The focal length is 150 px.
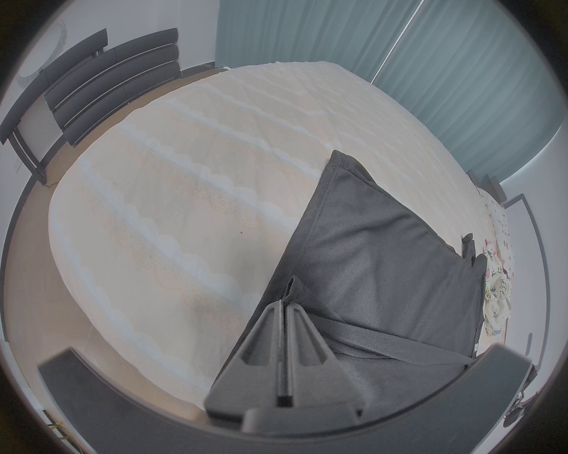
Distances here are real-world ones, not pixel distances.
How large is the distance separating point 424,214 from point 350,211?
0.645 feet

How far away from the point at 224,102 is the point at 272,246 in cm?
25.0

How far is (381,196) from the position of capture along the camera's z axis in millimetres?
177

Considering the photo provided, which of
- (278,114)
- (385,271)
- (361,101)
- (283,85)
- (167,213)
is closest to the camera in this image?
(167,213)

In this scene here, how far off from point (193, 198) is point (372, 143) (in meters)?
0.320

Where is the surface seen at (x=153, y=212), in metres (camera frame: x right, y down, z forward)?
(-0.117, -0.013, 0.113)

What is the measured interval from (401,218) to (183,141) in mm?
294

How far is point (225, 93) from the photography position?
21.1 cm

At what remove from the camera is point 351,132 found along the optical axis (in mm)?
250

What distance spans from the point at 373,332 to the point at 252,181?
18.6 centimetres

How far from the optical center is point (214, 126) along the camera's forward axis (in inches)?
6.80

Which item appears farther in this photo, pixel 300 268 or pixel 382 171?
pixel 382 171

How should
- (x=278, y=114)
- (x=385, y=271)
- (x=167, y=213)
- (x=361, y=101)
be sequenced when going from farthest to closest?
(x=361, y=101) → (x=278, y=114) → (x=385, y=271) → (x=167, y=213)

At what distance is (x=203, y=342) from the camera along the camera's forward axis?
8.8 centimetres

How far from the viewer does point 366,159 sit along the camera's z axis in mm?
222

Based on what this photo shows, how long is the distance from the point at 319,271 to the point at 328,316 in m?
0.038

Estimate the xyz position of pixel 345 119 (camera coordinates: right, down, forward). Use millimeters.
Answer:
(133, -230, 271)

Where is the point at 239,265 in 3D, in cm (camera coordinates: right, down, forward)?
(-3.4, 3.0, 11.8)

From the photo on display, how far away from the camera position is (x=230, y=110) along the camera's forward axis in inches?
7.70

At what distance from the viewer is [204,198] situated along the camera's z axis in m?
0.132

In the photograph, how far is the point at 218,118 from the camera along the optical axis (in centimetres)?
18.2

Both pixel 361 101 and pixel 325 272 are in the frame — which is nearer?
pixel 325 272

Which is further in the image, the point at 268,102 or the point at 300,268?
the point at 268,102
